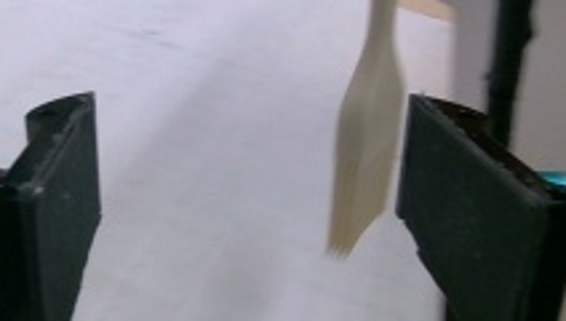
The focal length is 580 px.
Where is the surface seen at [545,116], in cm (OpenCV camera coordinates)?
(76.6, -13.6, 183.9)

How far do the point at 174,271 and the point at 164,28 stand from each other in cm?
22.6

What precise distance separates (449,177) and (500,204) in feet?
0.042

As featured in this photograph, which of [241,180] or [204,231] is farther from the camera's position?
[241,180]

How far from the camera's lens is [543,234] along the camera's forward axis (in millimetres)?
75

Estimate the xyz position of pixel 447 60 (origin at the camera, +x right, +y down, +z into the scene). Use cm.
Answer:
(12.5, -7.9, 46.7)

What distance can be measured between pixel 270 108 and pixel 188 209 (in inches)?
4.24

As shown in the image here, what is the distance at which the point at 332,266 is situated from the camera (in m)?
0.268

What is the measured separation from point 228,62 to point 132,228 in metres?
0.169

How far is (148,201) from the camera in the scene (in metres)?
0.271

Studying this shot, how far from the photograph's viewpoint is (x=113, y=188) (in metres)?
0.273

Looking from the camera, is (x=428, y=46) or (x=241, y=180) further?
(x=428, y=46)

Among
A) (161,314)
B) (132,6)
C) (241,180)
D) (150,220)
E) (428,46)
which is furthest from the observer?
(428,46)

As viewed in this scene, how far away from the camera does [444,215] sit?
0.315 ft

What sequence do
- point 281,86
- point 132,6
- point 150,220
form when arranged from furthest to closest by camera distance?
1. point 132,6
2. point 281,86
3. point 150,220

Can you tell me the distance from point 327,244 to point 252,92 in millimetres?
128

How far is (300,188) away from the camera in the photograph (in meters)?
0.305

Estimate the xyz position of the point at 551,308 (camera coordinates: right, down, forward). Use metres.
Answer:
(0.033, 0.018, 0.079)

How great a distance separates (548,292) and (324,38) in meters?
0.389

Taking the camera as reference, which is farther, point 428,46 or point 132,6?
point 428,46

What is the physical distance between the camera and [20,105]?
30.6cm

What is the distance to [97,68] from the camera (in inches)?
13.85

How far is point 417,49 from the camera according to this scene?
47.2cm
